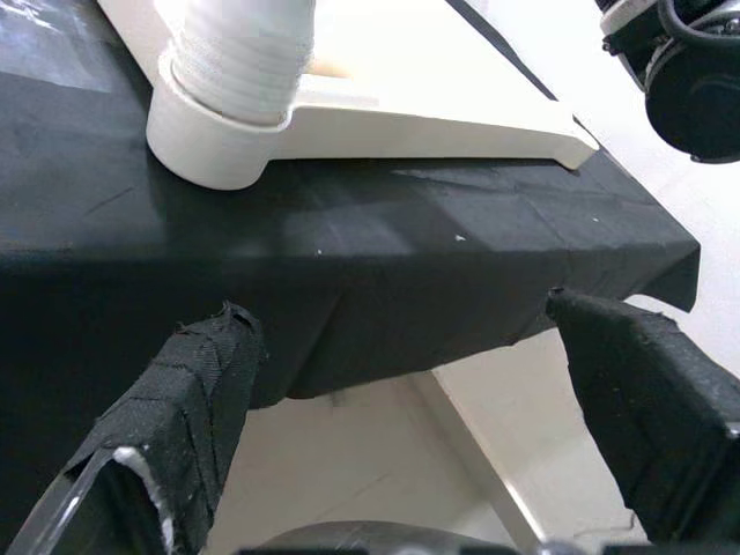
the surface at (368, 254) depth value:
24.6 centimeters
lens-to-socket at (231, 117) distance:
18.9 centimeters
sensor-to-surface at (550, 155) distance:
51.1 centimeters
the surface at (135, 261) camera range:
17.5 centimeters
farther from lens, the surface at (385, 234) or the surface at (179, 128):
The surface at (385, 234)
